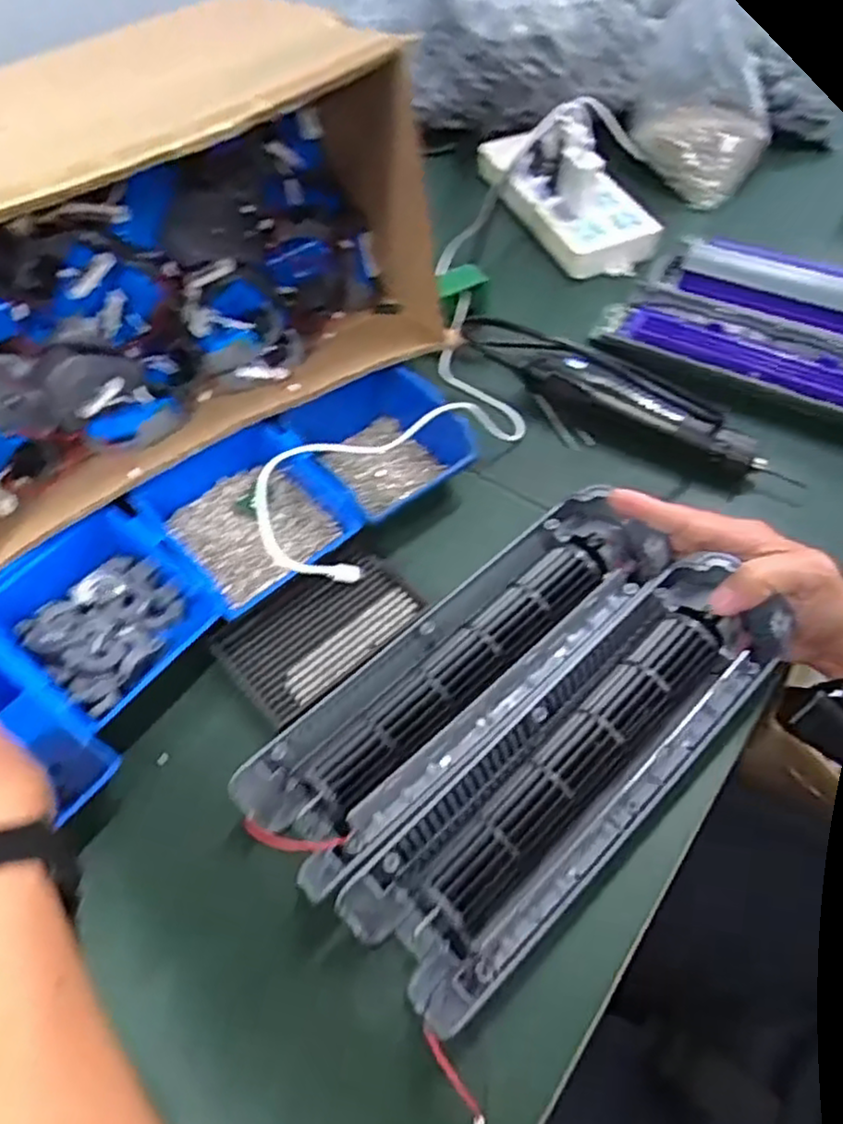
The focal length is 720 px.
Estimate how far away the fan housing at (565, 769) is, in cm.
42.4
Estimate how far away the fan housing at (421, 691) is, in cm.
46.1
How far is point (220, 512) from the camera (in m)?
0.511
